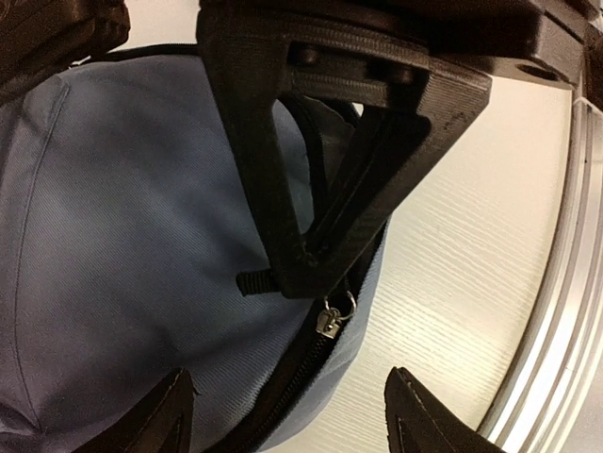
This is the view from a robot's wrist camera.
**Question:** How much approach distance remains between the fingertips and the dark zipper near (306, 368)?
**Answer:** Estimated 0.020 m.

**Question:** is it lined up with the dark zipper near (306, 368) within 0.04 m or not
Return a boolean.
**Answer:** True

